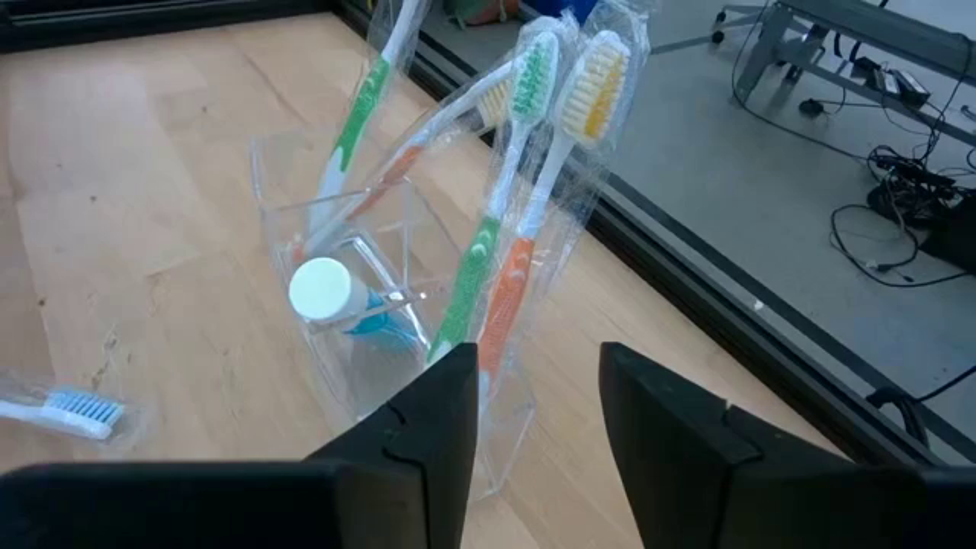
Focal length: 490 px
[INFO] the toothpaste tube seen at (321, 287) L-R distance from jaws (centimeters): left by 7.0
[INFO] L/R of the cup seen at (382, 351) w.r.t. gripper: left
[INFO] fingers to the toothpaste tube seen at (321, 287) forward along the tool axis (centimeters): 6.4
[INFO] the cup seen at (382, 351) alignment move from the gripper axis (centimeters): left by 6.8, down by 7.3
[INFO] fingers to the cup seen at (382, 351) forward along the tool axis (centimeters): 13.4
